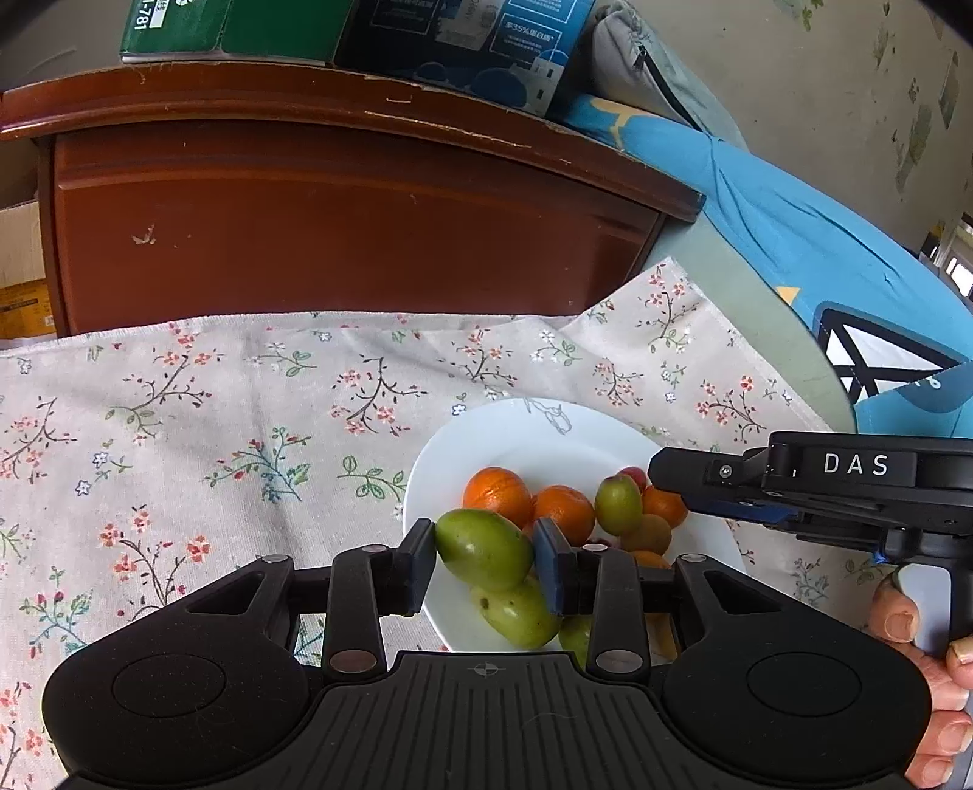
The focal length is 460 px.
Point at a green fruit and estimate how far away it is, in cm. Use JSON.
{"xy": [481, 547], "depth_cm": 14.2}
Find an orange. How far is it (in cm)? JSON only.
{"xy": [494, 489], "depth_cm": 19.8}
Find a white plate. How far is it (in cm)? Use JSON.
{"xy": [552, 442], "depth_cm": 27.1}
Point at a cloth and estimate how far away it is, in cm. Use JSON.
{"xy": [163, 456], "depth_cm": 17.7}
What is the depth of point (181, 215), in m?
0.19
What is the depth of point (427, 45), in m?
0.35
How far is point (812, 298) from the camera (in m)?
0.26
